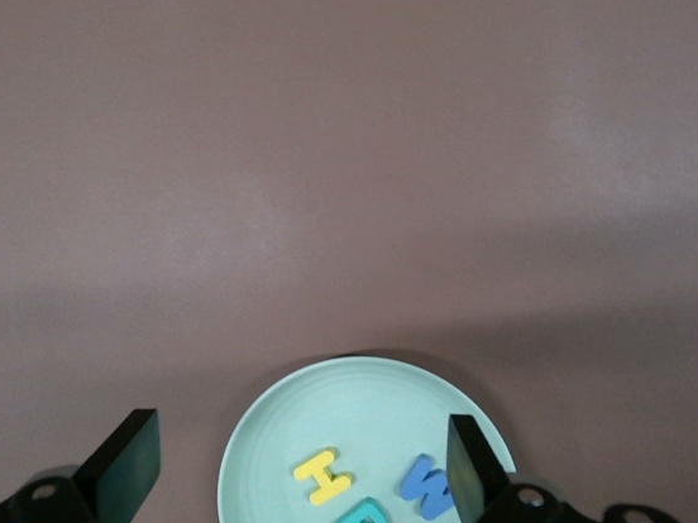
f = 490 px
How far into the scene is the mint green plate near column 307, row 432, counting from the camera (inches)?

about 13.7 inches

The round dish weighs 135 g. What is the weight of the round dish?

135 g

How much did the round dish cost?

The photo doesn't show the price of the dish, so I can't tell.

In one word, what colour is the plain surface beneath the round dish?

Brown

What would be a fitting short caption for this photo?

Toy letters on a plate

